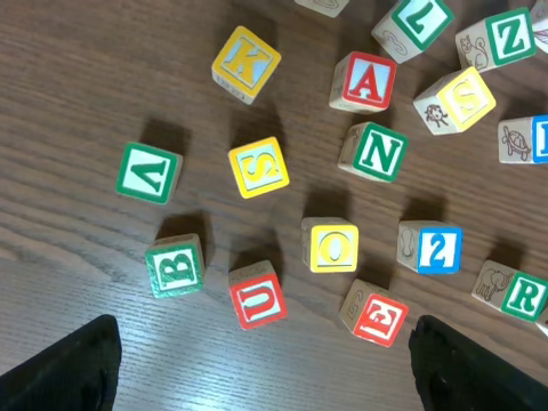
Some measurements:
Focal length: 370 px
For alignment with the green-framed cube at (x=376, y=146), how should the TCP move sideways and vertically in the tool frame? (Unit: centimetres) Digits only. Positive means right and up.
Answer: [+6.9, +0.5]
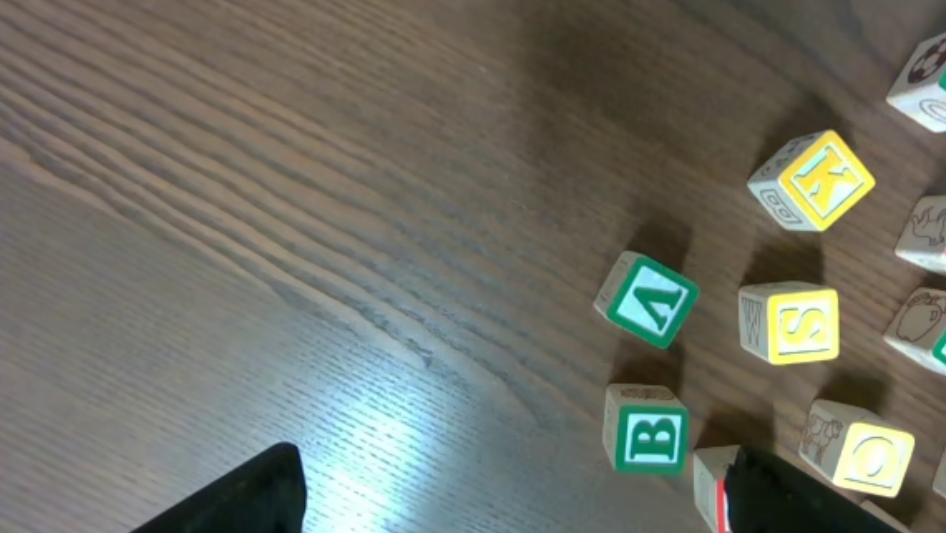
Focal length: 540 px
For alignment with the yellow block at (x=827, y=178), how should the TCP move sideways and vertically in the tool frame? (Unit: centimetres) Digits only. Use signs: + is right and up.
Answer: [+12.9, +1.5]
